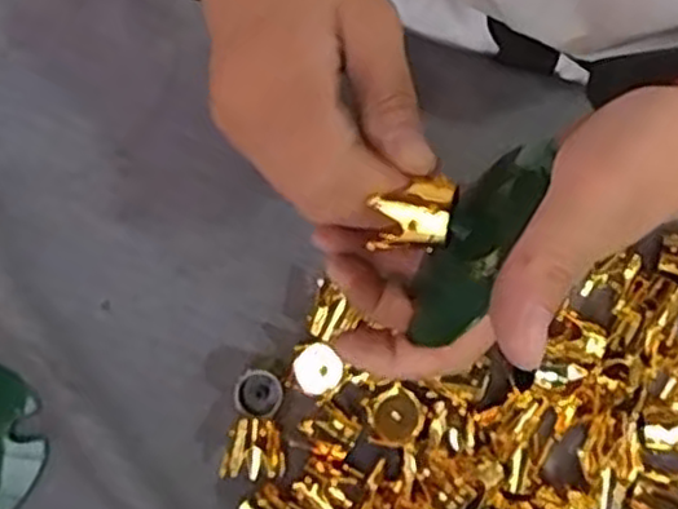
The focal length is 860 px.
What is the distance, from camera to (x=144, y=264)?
436mm

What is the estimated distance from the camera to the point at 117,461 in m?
0.421

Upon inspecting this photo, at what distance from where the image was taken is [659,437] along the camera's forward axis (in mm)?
390

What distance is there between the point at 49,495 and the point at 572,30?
326 millimetres

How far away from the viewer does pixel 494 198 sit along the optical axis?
0.988 ft

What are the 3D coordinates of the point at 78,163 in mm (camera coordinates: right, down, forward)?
(-129, -47, 443)

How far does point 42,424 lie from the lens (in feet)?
1.436

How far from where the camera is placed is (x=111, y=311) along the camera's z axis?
1.423 ft

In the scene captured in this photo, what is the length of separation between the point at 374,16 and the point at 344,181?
0.204 feet

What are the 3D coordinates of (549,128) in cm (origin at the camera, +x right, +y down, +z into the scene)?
(11.0, -6.6, 43.2)

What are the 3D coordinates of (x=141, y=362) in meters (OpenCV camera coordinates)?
(-0.092, 0.050, 0.428)

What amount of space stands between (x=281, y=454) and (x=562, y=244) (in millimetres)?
230

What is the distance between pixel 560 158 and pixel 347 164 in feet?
0.204

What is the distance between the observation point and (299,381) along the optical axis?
1.347 ft

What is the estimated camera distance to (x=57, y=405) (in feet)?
1.401

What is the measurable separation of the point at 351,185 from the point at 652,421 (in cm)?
22.0

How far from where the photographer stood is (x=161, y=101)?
1.447 feet

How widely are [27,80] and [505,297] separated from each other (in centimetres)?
31.7
